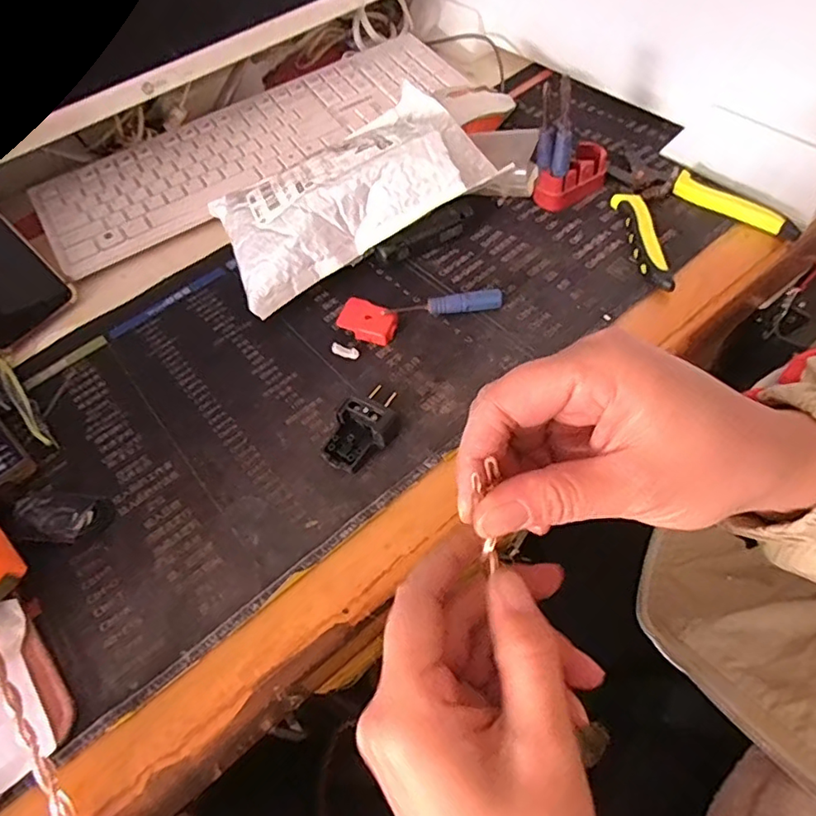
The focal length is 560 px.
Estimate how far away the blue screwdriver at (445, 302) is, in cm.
41.5
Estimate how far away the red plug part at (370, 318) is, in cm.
41.8
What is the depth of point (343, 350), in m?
0.406
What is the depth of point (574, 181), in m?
0.454
